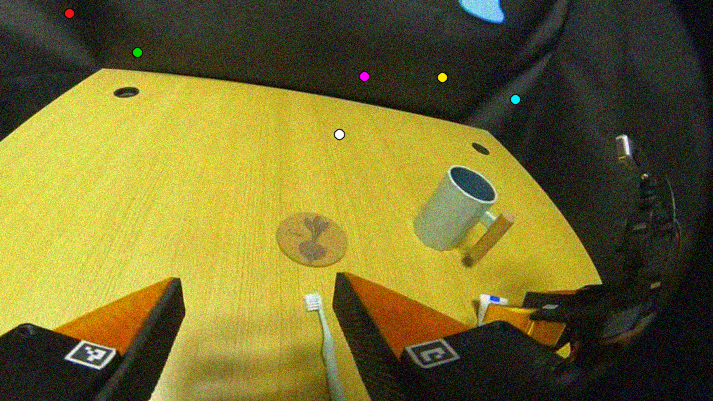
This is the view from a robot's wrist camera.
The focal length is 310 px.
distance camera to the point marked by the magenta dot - 0.657 metres
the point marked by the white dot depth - 0.551 metres
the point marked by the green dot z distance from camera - 0.443 metres
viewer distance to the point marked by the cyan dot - 0.795 metres
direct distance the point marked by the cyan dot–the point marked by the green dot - 1.026 metres
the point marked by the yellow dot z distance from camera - 0.701 metres
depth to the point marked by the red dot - 0.283 metres
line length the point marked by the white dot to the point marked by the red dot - 0.659 metres
